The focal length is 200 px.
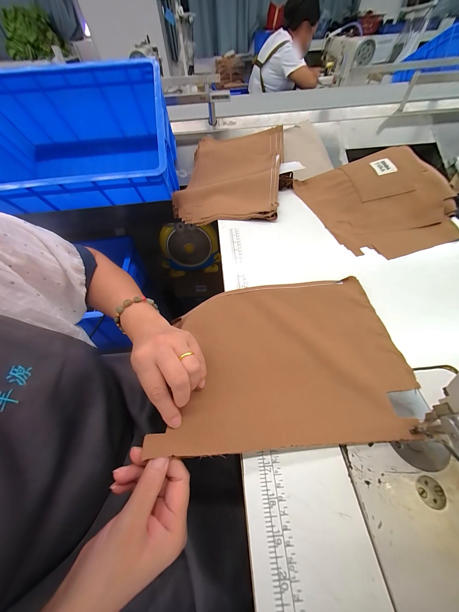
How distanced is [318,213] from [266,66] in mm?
1627

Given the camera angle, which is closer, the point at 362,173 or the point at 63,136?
the point at 362,173

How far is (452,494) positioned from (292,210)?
0.505m

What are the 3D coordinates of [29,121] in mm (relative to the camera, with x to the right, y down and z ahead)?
(-610, -563, 606)

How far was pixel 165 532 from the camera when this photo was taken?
0.564ft

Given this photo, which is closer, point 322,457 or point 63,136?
point 322,457

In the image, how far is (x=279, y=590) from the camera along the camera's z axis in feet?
0.552

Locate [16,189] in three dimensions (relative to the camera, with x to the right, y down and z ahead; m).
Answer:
(-0.505, -0.277, 0.471)

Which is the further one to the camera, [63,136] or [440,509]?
[63,136]

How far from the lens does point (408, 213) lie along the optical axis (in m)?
0.429

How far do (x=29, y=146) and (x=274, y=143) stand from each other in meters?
0.807

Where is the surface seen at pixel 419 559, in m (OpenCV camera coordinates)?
(0.166, 0.222, 0.174)

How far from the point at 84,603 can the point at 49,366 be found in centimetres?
18.7

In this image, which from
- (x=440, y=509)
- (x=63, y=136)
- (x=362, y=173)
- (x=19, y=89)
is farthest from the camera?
(x=63, y=136)

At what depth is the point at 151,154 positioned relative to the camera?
2.237 ft

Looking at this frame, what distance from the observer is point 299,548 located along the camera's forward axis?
0.597ft

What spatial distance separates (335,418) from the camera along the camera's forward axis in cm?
23.3

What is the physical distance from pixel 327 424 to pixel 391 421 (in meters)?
0.077

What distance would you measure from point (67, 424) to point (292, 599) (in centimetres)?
26.9

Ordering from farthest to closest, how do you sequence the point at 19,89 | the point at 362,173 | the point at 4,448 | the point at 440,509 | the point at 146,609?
the point at 19,89 → the point at 362,173 → the point at 146,609 → the point at 440,509 → the point at 4,448

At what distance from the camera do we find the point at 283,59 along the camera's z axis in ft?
4.258

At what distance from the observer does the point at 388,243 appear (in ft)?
1.326

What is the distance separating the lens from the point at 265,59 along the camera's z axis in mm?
1367
